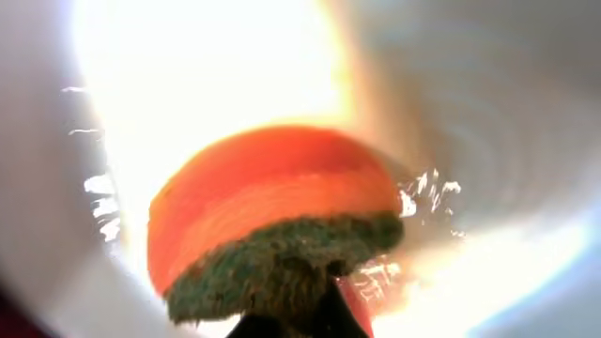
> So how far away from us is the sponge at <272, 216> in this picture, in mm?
80 mm
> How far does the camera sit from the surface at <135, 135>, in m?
0.080 m
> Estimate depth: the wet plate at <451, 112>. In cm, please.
8.2 cm
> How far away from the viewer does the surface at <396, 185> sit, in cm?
9.0 cm
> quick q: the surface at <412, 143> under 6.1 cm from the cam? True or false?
false
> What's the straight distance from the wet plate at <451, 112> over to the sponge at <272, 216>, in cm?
5.5 cm
